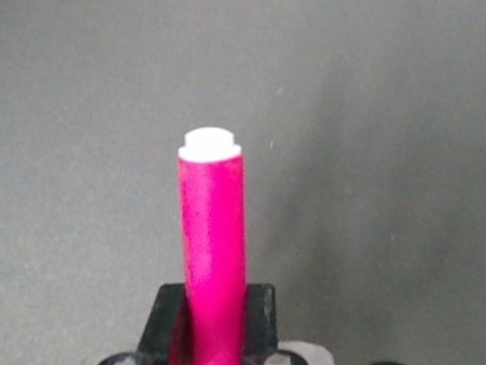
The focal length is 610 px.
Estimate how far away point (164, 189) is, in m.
0.300
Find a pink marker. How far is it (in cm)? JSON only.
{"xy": [211, 169], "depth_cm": 14.2}
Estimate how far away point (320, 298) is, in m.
0.295
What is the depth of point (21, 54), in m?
0.307
